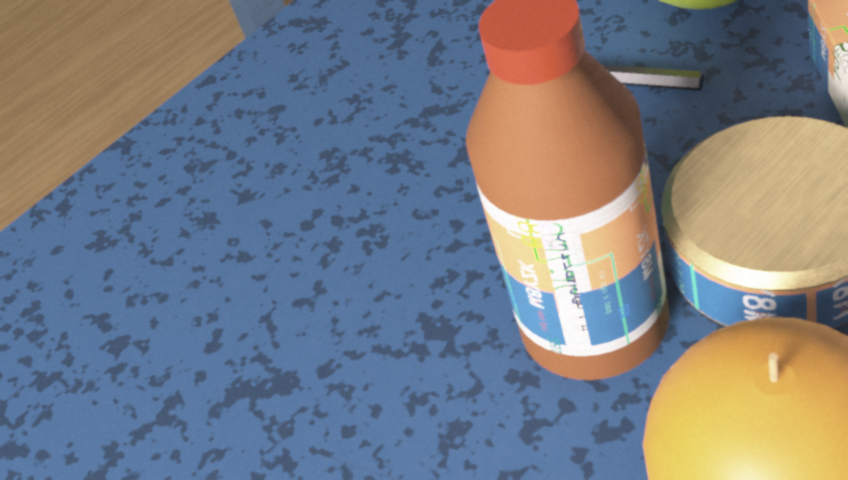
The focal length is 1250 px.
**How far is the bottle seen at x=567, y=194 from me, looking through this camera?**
The range from the camera to the bottle seen at x=567, y=194 is 38.4 centimetres.

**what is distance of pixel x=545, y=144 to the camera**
Measured from the camera, pixel x=545, y=144 is 37.7 centimetres away.

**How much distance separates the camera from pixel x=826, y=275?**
Looking through the camera, pixel x=826, y=275 is about 42.0 centimetres away.

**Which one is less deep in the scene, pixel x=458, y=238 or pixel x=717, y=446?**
Checking pixel x=458, y=238 against pixel x=717, y=446, the one with less depth is pixel x=717, y=446.

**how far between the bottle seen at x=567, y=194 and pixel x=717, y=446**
Taking depth into account, the bottle seen at x=567, y=194 and pixel x=717, y=446 are 8.9 centimetres apart.

